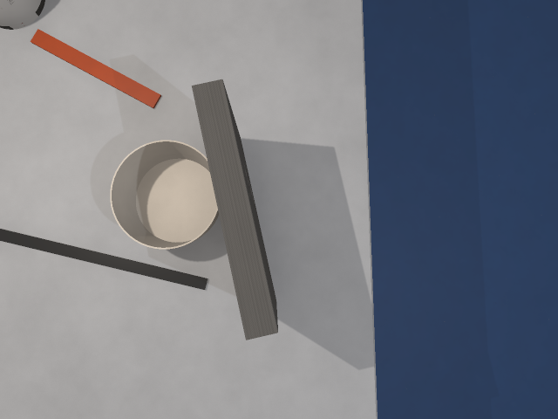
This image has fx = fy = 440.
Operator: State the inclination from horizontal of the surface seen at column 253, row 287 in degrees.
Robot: 0
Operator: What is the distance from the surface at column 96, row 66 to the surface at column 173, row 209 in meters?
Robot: 0.180
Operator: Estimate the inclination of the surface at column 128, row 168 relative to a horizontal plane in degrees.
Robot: 85
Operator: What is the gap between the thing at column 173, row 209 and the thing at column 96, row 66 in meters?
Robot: 0.058
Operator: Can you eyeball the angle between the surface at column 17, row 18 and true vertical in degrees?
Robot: 5
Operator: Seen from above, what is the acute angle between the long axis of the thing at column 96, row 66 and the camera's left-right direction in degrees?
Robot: 28
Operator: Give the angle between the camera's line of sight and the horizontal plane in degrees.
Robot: 85
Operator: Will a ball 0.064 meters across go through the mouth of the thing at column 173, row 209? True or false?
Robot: True
